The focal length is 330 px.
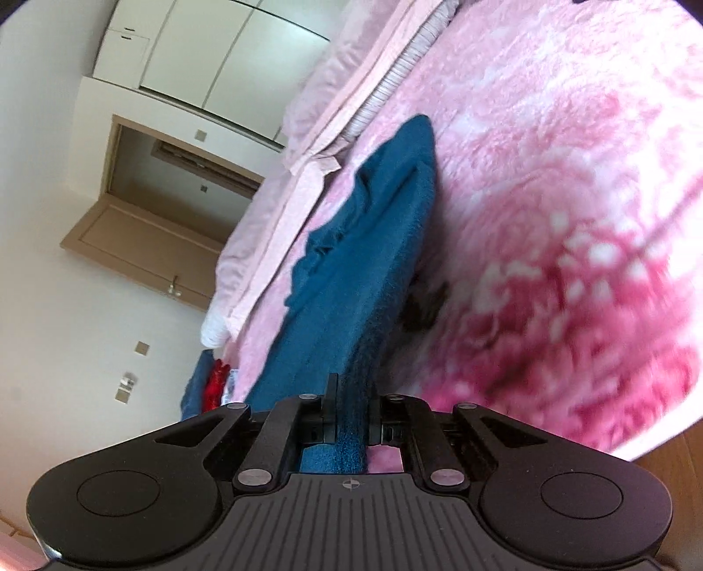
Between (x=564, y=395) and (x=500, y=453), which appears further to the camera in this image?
(x=564, y=395)

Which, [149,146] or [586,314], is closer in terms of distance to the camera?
[586,314]

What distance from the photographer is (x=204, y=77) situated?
5.639ft

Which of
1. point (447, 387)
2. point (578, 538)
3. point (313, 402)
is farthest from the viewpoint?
point (447, 387)

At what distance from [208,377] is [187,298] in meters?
1.51

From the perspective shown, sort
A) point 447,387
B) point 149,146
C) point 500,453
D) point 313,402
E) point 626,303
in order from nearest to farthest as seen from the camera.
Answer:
point 500,453
point 313,402
point 626,303
point 447,387
point 149,146

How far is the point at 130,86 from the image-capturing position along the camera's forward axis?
1602 millimetres

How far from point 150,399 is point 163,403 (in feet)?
0.31

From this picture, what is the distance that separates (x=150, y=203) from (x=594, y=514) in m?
3.53

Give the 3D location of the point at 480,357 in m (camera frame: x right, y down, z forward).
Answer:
(0.093, 0.037, 0.226)

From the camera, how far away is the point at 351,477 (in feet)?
0.19

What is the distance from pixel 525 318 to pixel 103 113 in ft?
9.72

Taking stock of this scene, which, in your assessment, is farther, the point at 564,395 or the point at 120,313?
the point at 120,313

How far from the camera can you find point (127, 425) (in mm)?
1545

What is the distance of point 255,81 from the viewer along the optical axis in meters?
1.81

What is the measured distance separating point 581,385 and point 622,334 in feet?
0.14

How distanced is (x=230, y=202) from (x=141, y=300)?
173.8 cm

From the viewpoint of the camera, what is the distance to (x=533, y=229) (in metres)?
0.22

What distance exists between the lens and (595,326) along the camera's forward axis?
0.16 metres

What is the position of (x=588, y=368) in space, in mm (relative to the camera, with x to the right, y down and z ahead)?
(145, 38, 162)

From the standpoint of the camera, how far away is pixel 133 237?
2222mm

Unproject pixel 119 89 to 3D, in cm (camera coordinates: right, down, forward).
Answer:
(-174.6, -162.1, 158.3)

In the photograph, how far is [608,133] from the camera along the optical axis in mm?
168
